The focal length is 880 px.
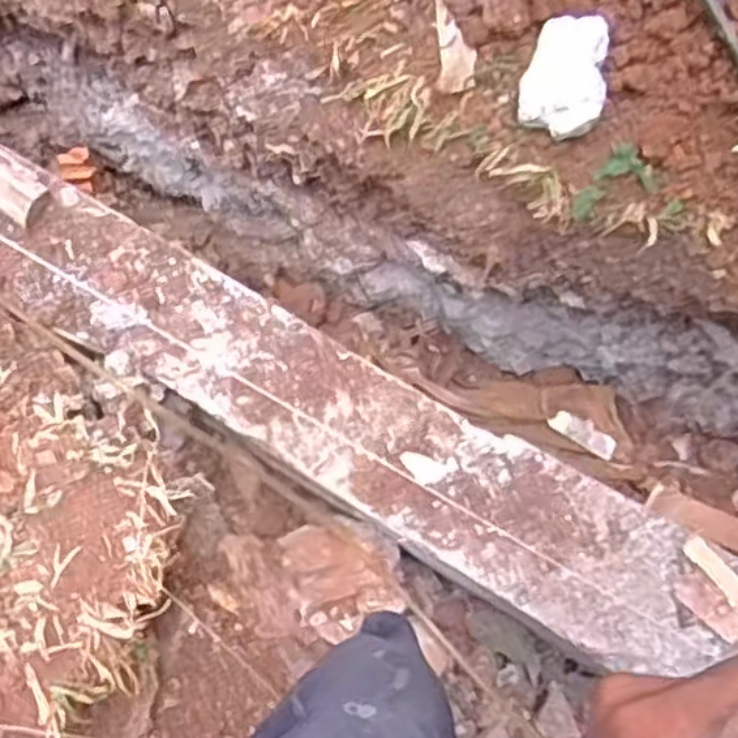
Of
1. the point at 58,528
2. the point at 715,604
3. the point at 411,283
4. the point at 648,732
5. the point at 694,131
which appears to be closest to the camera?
the point at 648,732

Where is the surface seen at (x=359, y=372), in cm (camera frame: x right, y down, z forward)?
(-1.5, 0.4, 100.9)

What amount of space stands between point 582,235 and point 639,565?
356 mm

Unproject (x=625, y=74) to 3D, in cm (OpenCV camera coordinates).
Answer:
(22.0, -25.8, 82.2)

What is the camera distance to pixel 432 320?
3.760 ft

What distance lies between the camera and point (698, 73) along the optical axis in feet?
2.633

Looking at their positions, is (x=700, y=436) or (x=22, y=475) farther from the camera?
(x=700, y=436)

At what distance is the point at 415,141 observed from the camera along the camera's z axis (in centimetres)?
86.9

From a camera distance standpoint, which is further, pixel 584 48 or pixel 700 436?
pixel 700 436

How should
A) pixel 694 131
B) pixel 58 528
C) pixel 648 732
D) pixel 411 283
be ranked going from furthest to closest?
pixel 411 283 → pixel 694 131 → pixel 58 528 → pixel 648 732

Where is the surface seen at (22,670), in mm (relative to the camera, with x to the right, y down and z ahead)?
(-295, 258, 712)

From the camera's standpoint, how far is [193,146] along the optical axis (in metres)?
1.028

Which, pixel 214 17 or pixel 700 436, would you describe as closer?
pixel 214 17

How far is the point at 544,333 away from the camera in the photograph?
44.17 inches

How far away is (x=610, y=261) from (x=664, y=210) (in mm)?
95

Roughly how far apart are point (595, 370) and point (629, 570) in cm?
28.2

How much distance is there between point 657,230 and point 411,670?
0.461m

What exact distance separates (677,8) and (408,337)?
510mm

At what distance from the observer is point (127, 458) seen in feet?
2.493

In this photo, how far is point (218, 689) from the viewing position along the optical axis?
95.7 centimetres

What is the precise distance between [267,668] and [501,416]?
44.5 centimetres

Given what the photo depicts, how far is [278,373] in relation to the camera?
39.23 inches

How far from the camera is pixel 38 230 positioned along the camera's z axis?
100.6cm
